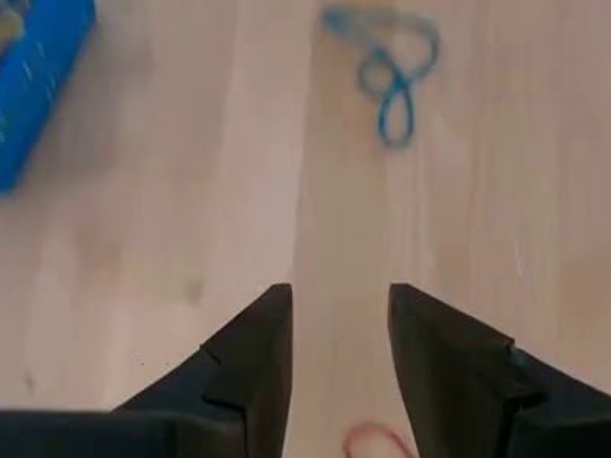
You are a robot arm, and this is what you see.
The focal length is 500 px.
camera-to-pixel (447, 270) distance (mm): 266
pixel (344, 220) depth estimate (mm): 273
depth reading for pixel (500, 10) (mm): 296
